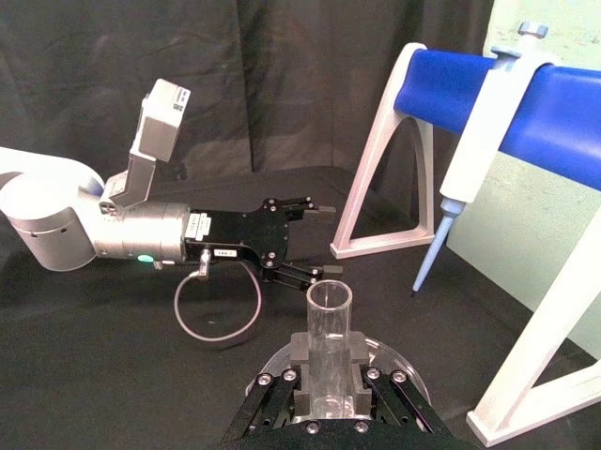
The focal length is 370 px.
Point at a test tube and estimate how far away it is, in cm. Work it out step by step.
Position in the image: (329, 295)
Edges: (309, 349), (348, 349)
Span in the image = 348 - 309 = 39 px
Physical span: about 1.5 cm
Depth = focal length * physical span / span in the image = 370 * 1.5 / 39 = 14.2 cm
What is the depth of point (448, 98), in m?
0.36
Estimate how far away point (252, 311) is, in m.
0.42
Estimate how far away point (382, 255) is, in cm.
53.2
